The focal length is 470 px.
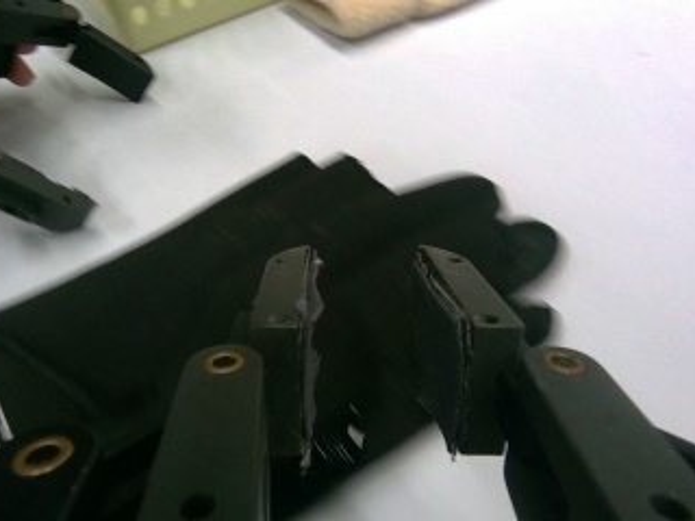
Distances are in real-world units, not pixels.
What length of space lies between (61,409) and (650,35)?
0.35 meters

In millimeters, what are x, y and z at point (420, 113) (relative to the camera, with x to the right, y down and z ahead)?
(37, -76, 245)

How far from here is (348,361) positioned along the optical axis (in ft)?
0.54

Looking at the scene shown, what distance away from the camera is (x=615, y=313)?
177 mm

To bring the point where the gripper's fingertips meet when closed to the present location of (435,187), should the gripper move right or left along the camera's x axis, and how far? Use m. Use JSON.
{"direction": "right", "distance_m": 0.035}

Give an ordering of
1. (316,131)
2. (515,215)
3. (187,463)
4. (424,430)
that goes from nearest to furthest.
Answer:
1. (187,463)
2. (424,430)
3. (515,215)
4. (316,131)

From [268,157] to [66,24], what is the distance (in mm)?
119

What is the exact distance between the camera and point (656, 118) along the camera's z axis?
242 mm

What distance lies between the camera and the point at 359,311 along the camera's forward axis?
176 millimetres

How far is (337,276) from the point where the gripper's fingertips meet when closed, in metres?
0.07

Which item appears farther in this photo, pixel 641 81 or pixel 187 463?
pixel 641 81

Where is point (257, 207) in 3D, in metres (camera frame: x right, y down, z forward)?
(-0.040, -0.024, 0.209)

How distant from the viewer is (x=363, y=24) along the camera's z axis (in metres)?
0.27

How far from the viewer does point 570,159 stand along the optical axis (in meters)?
0.23

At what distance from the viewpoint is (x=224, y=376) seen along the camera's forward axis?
0.217 ft

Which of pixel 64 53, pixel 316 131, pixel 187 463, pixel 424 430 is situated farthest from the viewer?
pixel 64 53

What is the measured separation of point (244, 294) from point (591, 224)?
14.7 cm

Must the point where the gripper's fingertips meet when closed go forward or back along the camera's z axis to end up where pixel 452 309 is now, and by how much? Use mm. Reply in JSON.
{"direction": "back", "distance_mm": 32}

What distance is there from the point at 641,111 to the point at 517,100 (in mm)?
61

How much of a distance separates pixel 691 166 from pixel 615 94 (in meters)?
0.06

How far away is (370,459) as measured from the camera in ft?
0.48

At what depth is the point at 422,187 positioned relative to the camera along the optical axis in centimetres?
21.2

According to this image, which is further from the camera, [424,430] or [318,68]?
[318,68]

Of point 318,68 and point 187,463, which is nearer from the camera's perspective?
point 187,463

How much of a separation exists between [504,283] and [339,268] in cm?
6.4

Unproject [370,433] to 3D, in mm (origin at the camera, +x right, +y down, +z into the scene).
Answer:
(7, 53, 147)

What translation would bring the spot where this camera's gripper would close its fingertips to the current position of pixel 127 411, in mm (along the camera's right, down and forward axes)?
(-78, 44, 42)
